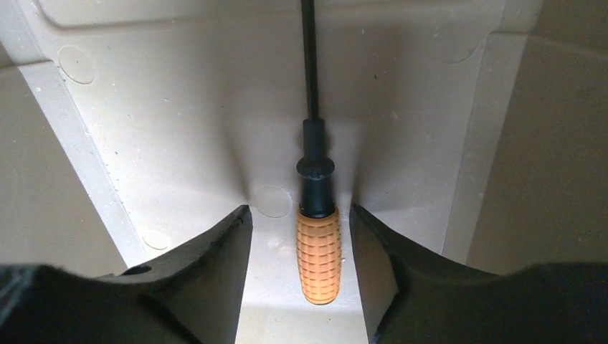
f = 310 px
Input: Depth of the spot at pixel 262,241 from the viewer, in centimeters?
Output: 16.9
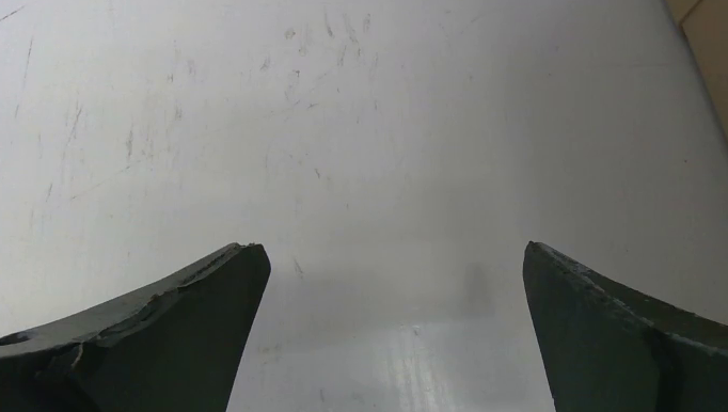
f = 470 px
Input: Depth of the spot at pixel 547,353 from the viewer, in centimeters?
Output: 12.5
